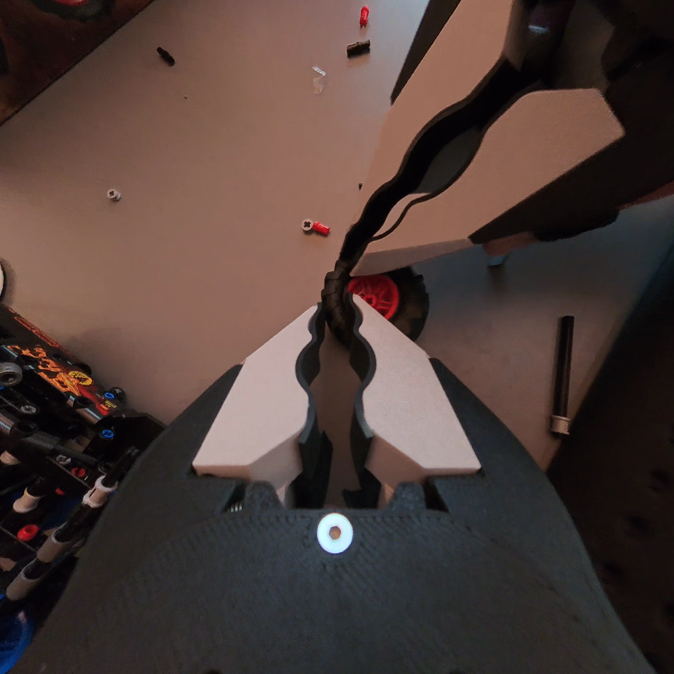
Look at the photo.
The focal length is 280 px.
Estimate how far from the lens the dark perforated mat at pixel (627, 492) is.
4.7 inches
Could you work out the distance between the long black axle at pixel (561, 372) and the partly built black lego vehicle at pixel (47, 397)?
9.8 inches
Camera-to-grey bush at pixel (307, 225) range?
7.1 inches
Estimate the camera's range to the partly built black lego vehicle at pixel (47, 397).
5.1 inches
Compute the depth of the loose black rubber tyre at pixel (337, 291) in camera coordinates.
5.6 inches
What distance separates the point at (492, 403) from the camera?
5.9 inches
i need the depth for the long black axle at pixel (561, 372)
5.7 inches
What's the camera's distance to the point at (228, 463)?
2.5 inches
